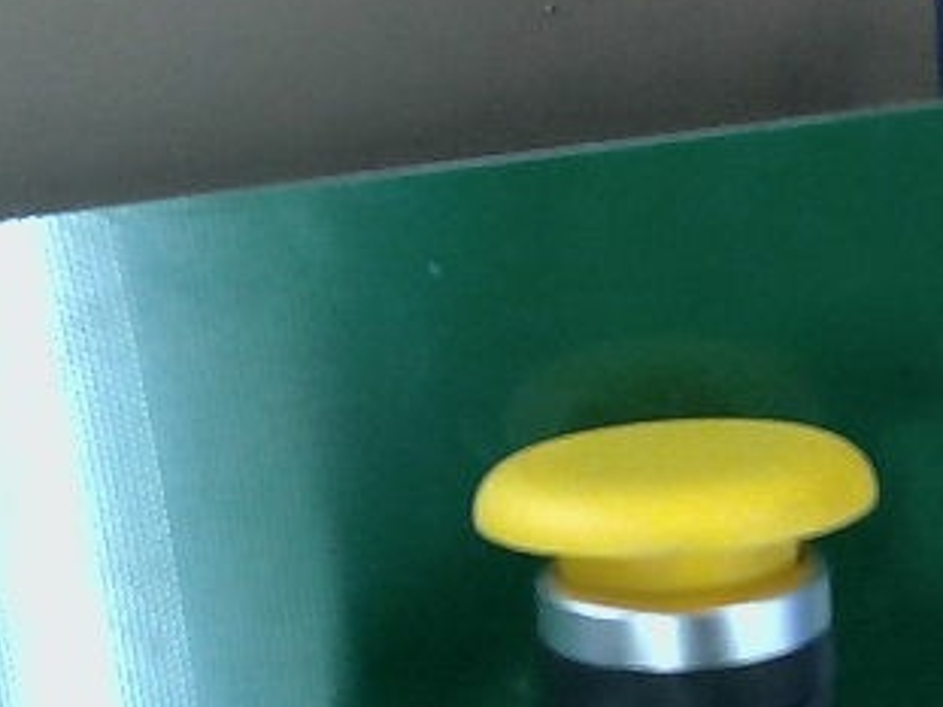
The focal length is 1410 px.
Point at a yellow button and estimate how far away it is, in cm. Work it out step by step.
Location: (692, 505)
Endpoints: (477, 525), (877, 497)
Span in pixels = sqrt((877 - 477)^2 + (525 - 497)^2) = 401 px
True span: about 4.2 cm
Distance from the camera = focal length * true span / span in pixels = 1410 * 4.2 / 401 = 14.8 cm
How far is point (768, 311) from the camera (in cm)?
15.8
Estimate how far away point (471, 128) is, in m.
0.227
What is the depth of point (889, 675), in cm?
16.2
